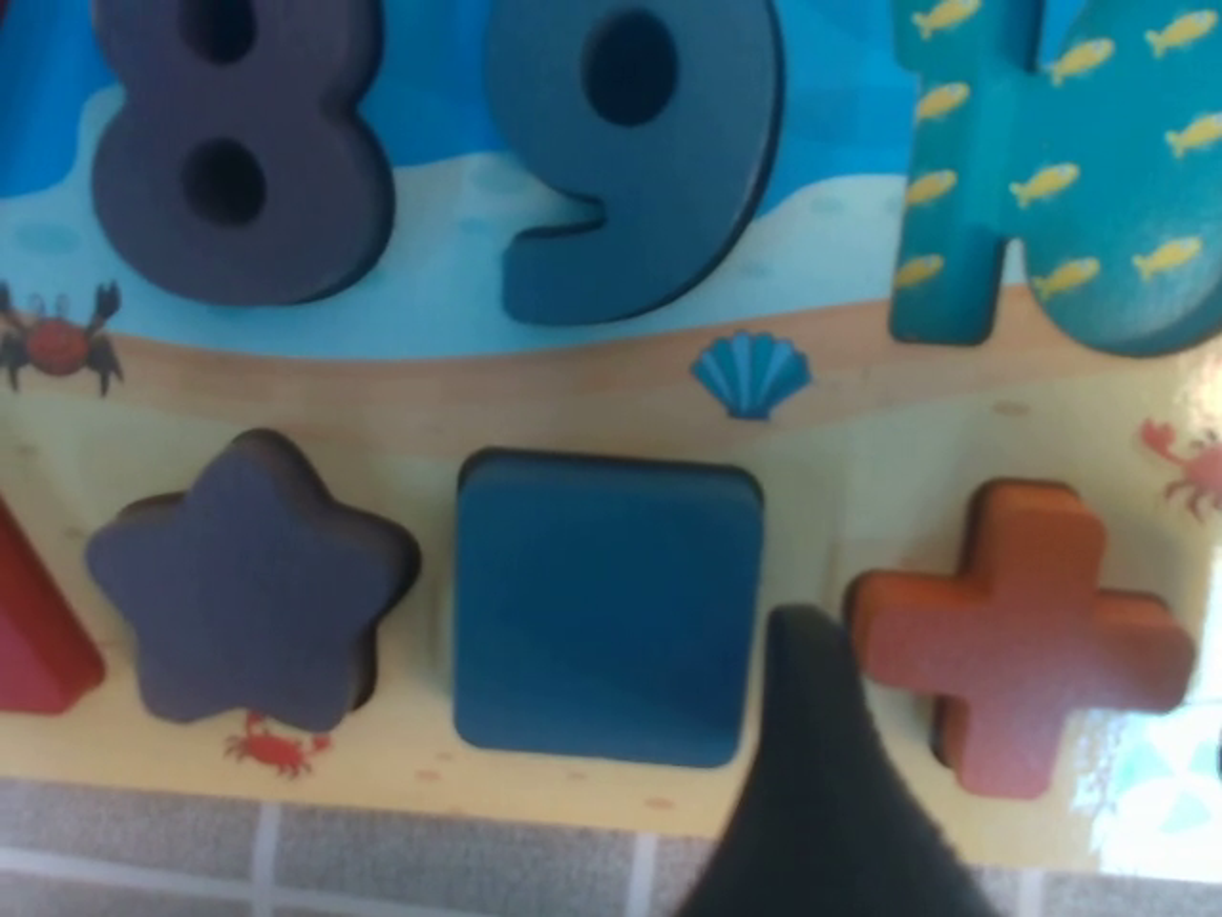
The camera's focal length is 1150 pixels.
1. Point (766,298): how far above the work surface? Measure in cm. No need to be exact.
about 0 centimeters
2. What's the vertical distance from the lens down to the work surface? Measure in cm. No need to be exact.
about 12 centimeters
